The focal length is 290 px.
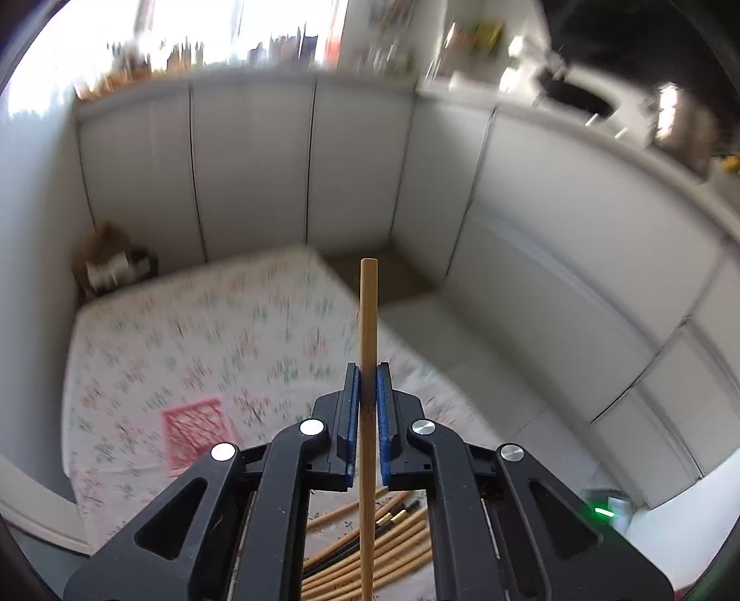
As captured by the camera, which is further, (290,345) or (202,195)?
(202,195)

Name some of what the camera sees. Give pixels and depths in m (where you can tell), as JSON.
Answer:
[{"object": "dark sink", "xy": [573, 97]}, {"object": "brown box", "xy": [107, 242]}, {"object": "single light wooden chopstick", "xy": [367, 323], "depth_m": 0.119}, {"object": "pink perforated square holder", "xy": [199, 434], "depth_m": 0.291}]

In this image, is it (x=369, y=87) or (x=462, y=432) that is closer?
(x=462, y=432)

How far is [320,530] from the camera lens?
0.769 feet

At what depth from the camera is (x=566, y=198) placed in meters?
0.56

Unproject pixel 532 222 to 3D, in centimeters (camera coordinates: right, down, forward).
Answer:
(44.6, -22.0, 67.1)

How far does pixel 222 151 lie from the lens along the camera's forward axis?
698 mm

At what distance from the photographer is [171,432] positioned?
0.921 ft

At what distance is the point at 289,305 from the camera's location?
50.3cm

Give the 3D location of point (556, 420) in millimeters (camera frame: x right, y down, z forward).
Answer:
(593, 376, 708)

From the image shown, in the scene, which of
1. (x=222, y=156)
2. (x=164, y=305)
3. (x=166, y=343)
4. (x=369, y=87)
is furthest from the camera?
(x=369, y=87)

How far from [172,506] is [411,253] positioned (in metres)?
1.21

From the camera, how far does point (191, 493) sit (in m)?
0.05

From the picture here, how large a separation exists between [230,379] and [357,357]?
0.20m

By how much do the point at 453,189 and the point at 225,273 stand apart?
0.76 m

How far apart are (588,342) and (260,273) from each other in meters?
0.82

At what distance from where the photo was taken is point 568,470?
572 millimetres

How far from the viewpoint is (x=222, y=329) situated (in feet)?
1.42
